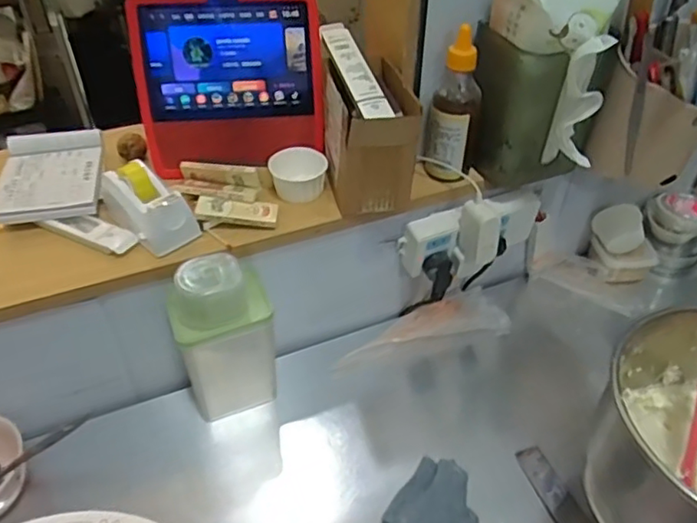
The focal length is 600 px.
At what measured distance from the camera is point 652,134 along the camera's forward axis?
27.51 inches

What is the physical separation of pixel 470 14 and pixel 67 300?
53.2 cm

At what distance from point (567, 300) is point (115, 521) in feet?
2.110

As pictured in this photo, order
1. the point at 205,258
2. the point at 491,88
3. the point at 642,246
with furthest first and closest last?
the point at 642,246 > the point at 491,88 > the point at 205,258

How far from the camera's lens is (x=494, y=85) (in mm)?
669

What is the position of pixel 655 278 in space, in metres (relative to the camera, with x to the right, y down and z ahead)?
(0.493, 0.028, 0.970)

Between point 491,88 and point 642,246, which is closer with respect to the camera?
point 491,88

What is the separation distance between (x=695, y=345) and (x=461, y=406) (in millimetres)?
386

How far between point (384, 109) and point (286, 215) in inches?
6.30

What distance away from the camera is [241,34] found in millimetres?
680

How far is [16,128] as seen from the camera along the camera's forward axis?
218.1 cm

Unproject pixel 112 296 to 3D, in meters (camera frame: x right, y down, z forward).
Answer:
(-0.250, 0.037, 0.639)

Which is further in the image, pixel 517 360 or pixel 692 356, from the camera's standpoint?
pixel 517 360

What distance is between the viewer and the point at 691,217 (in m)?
0.900

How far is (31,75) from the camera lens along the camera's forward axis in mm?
2069

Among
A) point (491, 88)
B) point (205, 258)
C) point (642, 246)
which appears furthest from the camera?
point (642, 246)

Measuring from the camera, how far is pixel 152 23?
2.164 feet

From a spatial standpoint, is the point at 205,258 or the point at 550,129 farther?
the point at 550,129

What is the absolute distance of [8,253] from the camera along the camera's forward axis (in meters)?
0.625

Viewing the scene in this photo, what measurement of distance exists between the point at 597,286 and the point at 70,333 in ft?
2.252

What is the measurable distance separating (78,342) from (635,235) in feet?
2.494

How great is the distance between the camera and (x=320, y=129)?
0.722m

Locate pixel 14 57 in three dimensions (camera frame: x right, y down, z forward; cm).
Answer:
(-110.9, -67.7, 200.4)
